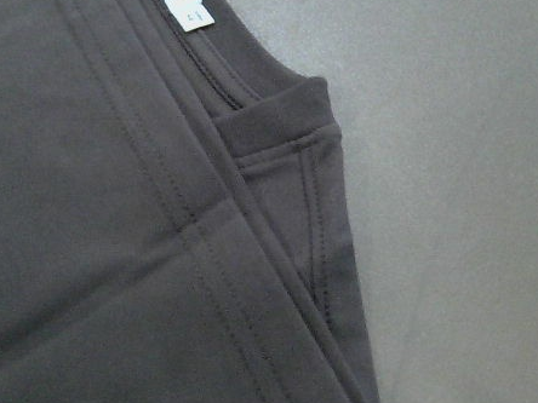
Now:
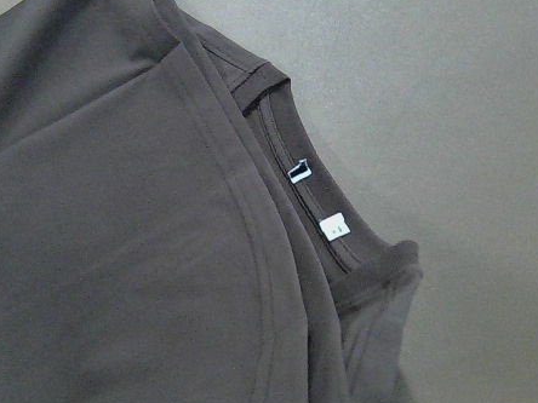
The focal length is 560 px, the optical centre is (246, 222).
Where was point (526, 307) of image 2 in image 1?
out of view
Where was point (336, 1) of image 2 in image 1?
out of view
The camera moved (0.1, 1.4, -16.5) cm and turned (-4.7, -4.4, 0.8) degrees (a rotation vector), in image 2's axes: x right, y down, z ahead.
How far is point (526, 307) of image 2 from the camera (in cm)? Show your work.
In image 1: out of view, so can't triangulate
Estimated depth ≈ 30.0 cm
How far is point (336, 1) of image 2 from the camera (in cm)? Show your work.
In image 1: out of view, so can't triangulate
Estimated depth ≈ 37.1 cm
